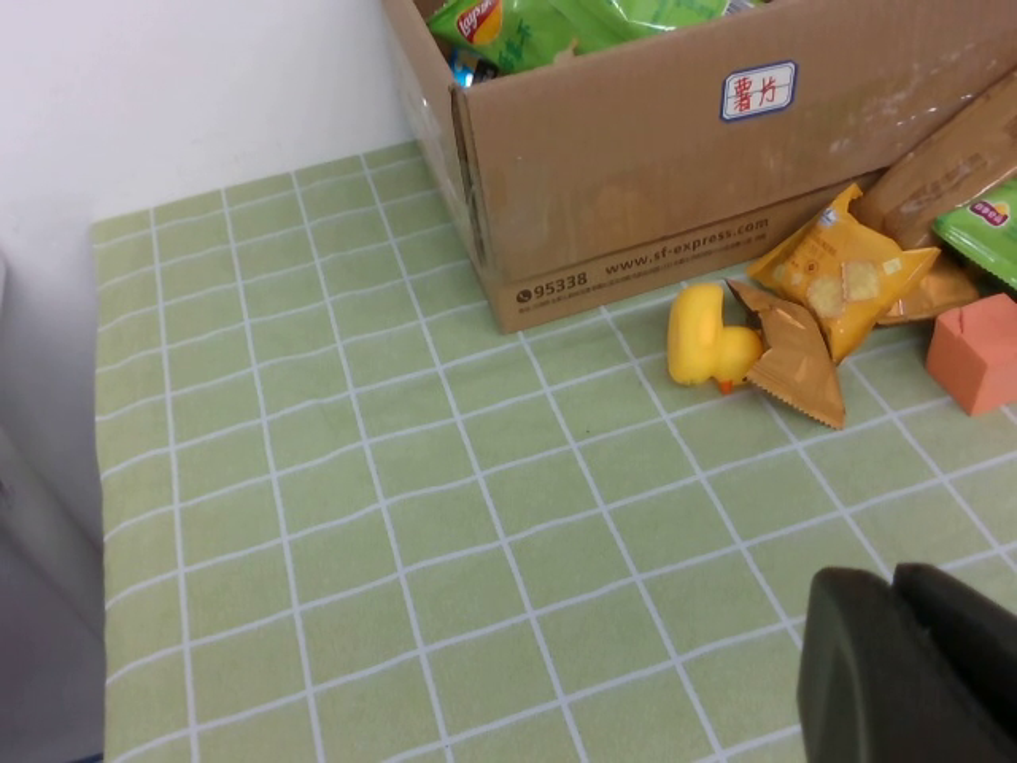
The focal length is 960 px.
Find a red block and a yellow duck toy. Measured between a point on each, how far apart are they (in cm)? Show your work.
Red block: pixel (973, 353), depth ≈ 44.4 cm
Yellow duck toy: pixel (707, 348), depth ≈ 47.3 cm
Gap in the image plane ≈ 11.5 cm
Depth gap = 47.3 − 44.4 = 2.9 cm
Straight-line distance = √(gap in the image plane² + depth gap²) = √(11.5² + 2.9²) = 11.9 cm
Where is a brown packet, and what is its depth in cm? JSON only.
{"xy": [970, 154], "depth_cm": 50.1}
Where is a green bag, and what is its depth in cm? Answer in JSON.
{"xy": [979, 229], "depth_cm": 46.8}
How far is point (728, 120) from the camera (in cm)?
46.7
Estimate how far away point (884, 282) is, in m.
0.470
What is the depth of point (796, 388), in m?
0.454
